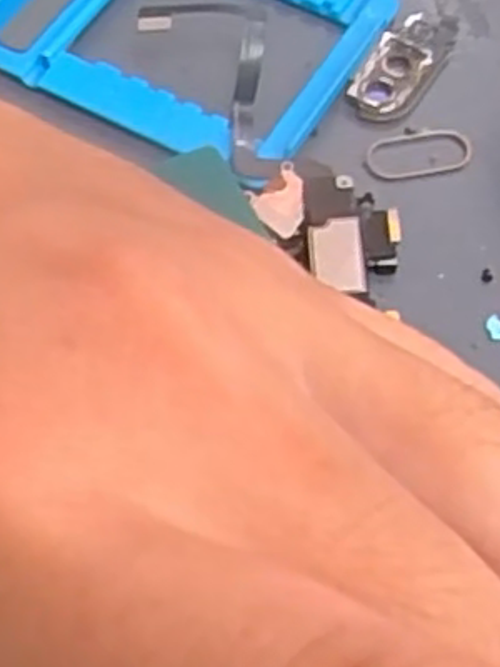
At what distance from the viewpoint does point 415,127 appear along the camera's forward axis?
0.238m

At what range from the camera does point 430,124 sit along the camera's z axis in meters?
0.239

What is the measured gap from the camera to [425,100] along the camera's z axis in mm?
241

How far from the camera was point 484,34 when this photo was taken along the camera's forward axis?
0.835 ft

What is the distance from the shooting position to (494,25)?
25.7 cm

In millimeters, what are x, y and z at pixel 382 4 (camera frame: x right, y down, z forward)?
(33, -82, 254)

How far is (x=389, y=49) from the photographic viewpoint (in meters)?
0.247

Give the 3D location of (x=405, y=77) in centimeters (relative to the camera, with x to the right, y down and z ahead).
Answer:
(3.7, -6.1, 24.4)

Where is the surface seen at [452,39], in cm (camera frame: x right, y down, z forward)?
(5.0, -7.3, 25.3)

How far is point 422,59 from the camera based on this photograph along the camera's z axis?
0.807 feet

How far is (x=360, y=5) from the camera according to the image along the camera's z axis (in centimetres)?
25.3

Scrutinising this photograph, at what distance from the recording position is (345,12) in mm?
254
